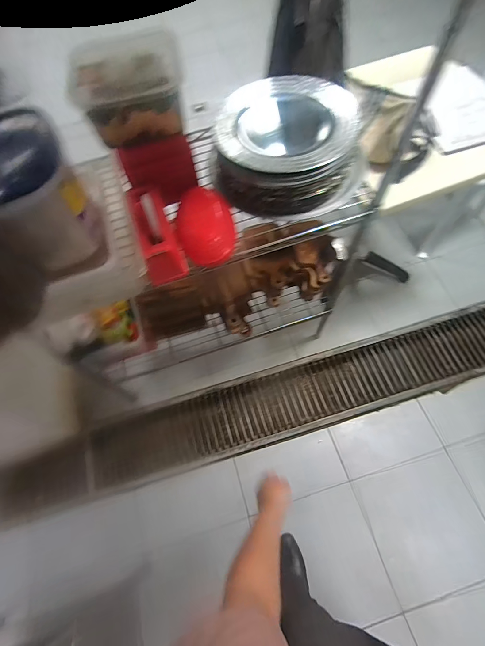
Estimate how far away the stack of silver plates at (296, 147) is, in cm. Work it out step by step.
Edges: (208, 162), (365, 162)
Actual span ≈ 37.1 cm
Span in the image = 365 - 208 = 157 px
Focal length ≈ 310 px
Distance = focal length × actual span / span in the image = 310 × 37.1 / 157 = 73.3 cm
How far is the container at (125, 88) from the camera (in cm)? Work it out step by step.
Edges: (120, 36), (120, 148)
Actual span ≈ 22.9 cm
Span in the image = 148 - 36 = 112 px
Distance = focal length × actual span / span in the image = 310 × 22.9 / 112 = 63.4 cm
